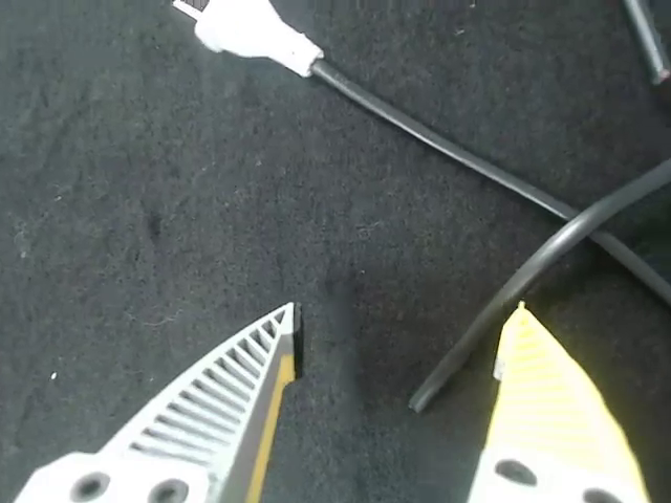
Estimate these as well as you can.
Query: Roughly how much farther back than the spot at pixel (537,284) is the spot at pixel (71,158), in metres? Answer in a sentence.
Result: The range offset of the spot at pixel (71,158) beyond the spot at pixel (537,284) is 0.041 m.
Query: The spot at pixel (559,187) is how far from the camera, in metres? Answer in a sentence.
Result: The camera sees the spot at pixel (559,187) at a depth of 0.131 m.
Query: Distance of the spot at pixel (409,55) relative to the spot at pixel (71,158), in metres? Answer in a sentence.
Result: A straight line from the spot at pixel (71,158) to the spot at pixel (409,55) would be 0.122 m long.
